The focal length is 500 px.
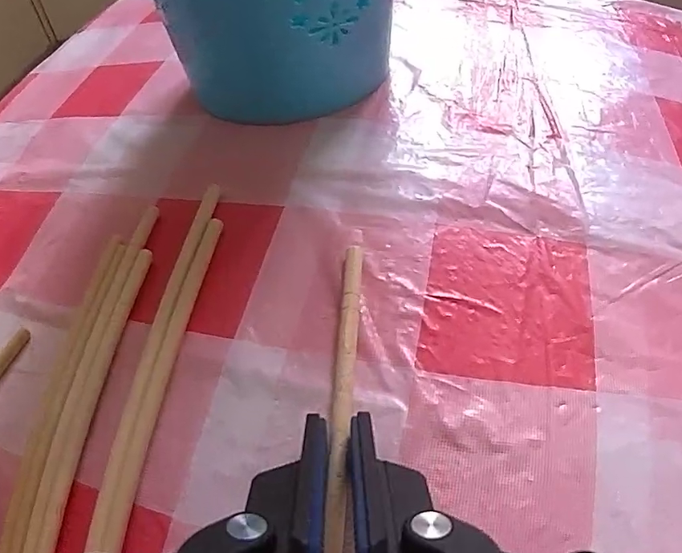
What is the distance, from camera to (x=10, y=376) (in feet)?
0.478

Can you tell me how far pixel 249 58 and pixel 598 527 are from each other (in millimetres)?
201

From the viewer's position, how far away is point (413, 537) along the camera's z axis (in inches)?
2.90

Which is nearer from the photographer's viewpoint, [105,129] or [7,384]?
[7,384]

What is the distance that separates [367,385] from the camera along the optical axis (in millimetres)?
136

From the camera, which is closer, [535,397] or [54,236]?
[535,397]

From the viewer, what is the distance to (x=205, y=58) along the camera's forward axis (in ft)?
0.624

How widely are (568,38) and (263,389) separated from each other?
0.255 meters

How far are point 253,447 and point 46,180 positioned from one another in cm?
17.3

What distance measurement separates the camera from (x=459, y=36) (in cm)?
24.9

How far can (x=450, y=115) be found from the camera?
0.672 ft

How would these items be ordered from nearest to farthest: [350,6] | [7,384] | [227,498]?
[227,498] → [7,384] → [350,6]

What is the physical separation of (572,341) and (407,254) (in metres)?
0.060

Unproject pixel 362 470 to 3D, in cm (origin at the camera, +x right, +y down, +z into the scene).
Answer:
(0.4, 3.9, 9.4)

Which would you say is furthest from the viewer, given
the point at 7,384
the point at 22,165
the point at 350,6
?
the point at 22,165

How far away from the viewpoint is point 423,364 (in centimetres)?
13.8

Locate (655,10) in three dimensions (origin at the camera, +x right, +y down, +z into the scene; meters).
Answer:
(0.226, -0.197, 0.265)

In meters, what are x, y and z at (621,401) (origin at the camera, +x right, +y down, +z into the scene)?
(0.081, 0.035, 0.123)

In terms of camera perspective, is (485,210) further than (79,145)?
No

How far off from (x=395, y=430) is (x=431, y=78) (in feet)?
0.559

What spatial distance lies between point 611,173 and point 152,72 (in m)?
0.246

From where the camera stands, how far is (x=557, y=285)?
0.149 metres

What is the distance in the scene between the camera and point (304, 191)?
0.184 meters
